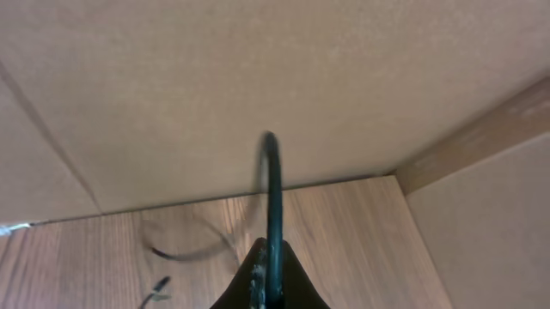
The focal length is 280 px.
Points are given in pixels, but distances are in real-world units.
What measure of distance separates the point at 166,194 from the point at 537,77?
582 millimetres

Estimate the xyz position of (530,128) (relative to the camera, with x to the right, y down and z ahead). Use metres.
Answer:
(0.385, -0.040, 0.418)

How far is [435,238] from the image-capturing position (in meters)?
0.580

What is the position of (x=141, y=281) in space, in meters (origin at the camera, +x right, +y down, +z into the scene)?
(-0.202, 0.191, 0.417)

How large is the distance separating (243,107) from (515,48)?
0.316 meters

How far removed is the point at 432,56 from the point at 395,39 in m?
0.067

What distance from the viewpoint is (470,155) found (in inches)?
19.94

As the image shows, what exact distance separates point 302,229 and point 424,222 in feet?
0.919

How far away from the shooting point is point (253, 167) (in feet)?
1.456

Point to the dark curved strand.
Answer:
(274, 179)

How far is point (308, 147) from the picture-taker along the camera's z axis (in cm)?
43.0

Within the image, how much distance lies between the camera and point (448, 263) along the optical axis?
1.824 ft

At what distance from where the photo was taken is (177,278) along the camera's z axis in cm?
43.4

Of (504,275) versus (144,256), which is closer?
(144,256)

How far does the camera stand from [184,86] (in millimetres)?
241

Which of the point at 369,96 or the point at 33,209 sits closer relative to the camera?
the point at 369,96

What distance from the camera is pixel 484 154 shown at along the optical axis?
1.582 ft

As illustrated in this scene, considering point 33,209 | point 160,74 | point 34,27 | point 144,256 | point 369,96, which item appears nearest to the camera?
point 34,27
